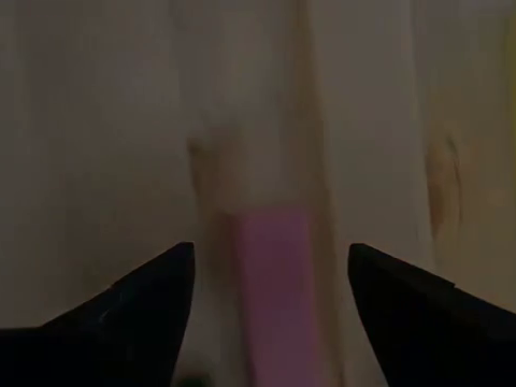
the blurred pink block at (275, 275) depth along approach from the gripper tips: 1.2cm
